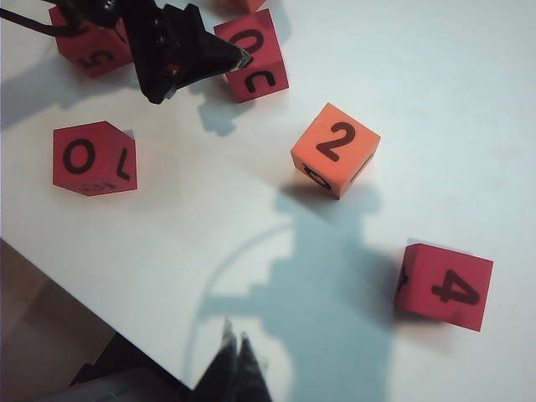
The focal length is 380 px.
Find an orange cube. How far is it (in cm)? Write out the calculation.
Location: (333, 150)
Endpoints: (306, 129), (362, 169)
Size in pixels = √((362 − 306)² + (169 − 129)²) = 69 px
Actual size ≈ 5.4 cm
Depth = focal length × actual size / size in pixels = 380 × 5.4 / 69 = 29.7 cm
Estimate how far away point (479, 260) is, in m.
0.269
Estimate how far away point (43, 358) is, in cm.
110.8
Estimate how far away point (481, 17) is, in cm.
35.2
